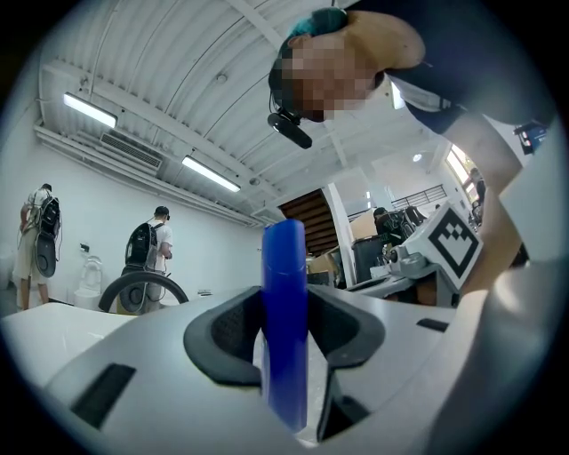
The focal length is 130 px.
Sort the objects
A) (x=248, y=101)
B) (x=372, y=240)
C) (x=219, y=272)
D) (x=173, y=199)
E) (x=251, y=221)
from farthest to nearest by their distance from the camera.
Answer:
(x=251, y=221) → (x=219, y=272) → (x=173, y=199) → (x=372, y=240) → (x=248, y=101)

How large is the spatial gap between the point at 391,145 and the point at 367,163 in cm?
66.2

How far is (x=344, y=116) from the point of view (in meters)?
1.572

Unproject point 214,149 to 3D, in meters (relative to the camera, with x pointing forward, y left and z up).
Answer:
(1.824, 1.087, 1.171)

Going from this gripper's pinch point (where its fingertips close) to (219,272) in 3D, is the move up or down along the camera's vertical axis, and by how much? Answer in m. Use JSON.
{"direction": "down", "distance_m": 1.112}

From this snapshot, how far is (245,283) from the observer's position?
135.85 inches

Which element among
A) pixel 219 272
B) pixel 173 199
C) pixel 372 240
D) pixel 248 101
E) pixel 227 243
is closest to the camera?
pixel 248 101

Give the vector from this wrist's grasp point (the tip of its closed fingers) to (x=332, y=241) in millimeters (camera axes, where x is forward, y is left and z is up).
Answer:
(3797, -1456, -478)

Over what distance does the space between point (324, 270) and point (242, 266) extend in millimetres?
2347

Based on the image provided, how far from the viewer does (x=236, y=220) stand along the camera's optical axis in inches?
146.18

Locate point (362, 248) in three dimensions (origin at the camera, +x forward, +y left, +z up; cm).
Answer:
(206.0, -132.8, -41.8)

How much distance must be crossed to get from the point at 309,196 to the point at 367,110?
214.8 centimetres

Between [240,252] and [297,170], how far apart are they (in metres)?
2.625

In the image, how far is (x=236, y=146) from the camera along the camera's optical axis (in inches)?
75.93

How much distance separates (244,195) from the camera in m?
3.041

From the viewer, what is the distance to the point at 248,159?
7.300 ft

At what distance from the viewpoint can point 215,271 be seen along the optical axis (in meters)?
2.851

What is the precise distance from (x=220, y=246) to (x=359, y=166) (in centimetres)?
354.0

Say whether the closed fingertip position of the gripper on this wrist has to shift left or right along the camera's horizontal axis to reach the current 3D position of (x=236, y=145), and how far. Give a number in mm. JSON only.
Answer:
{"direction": "left", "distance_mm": 759}

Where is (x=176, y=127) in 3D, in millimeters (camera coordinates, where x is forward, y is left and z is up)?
(1293, 1459, 1314)

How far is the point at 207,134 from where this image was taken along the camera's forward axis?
1637mm

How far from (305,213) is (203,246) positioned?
2676 mm

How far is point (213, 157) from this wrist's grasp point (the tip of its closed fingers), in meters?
2.368

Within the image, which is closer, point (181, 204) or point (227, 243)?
point (181, 204)

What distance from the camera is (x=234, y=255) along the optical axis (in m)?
3.426

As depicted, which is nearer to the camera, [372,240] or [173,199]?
[372,240]

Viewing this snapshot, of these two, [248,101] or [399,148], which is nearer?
[248,101]
